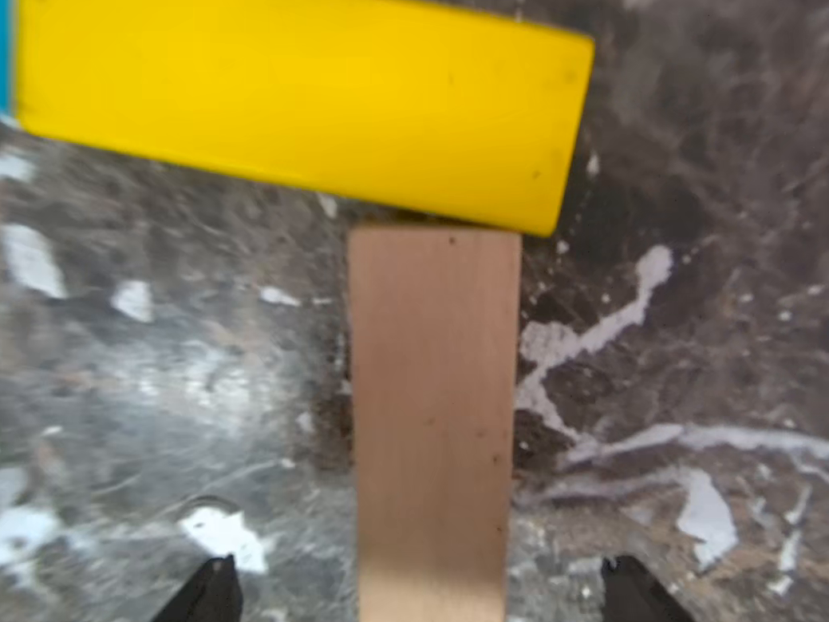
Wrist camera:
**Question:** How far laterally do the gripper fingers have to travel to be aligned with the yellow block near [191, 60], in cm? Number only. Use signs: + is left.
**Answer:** +3.7

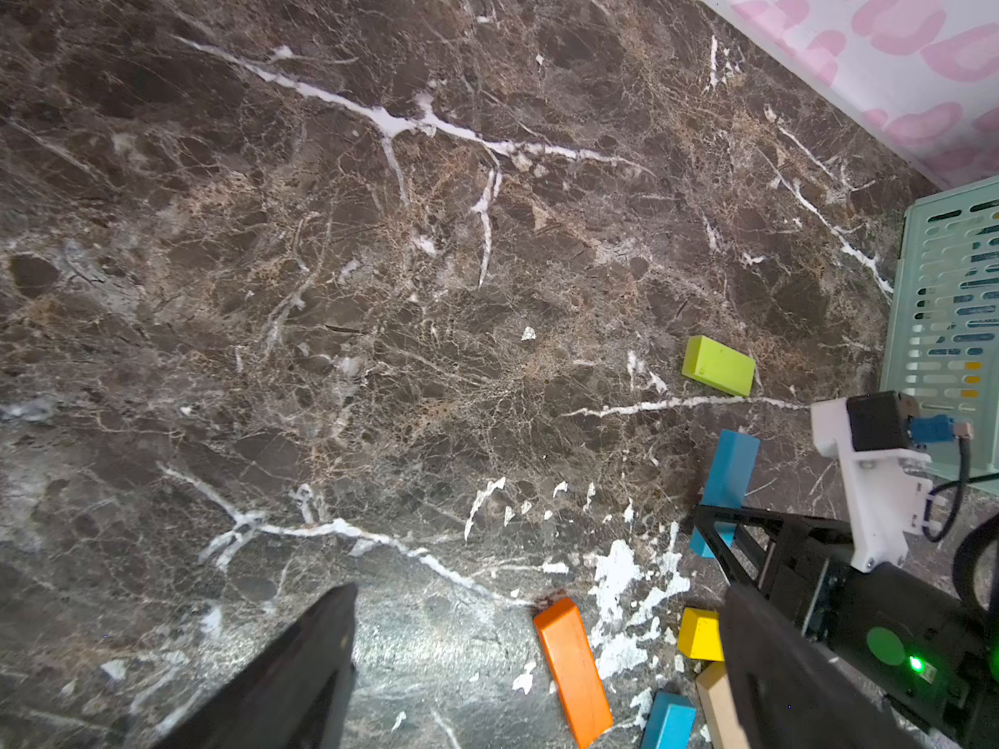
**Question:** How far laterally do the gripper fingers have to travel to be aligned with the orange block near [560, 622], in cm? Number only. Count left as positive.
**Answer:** -1.3

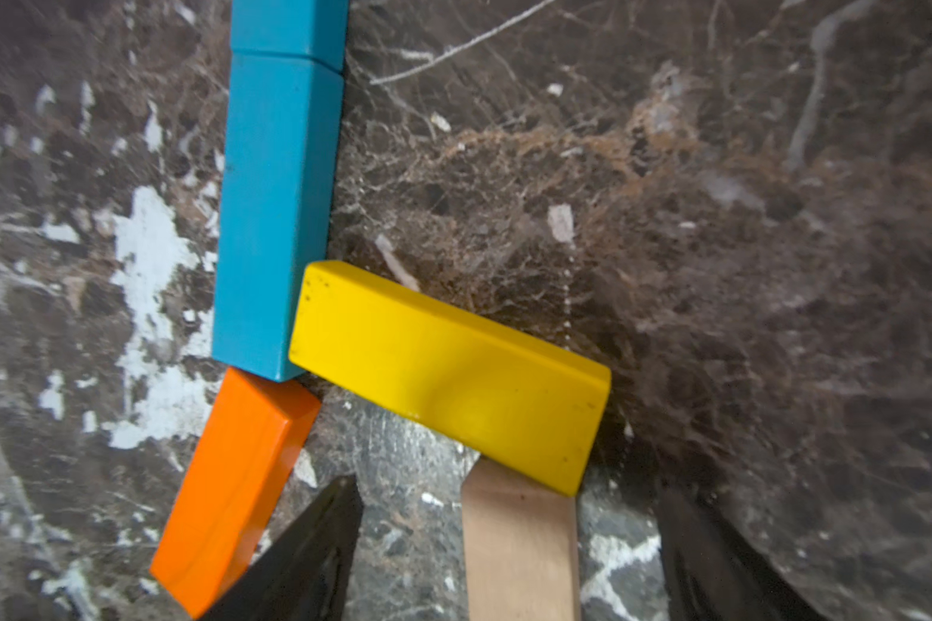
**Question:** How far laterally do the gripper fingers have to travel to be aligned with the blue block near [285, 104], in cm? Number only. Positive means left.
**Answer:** +6.4

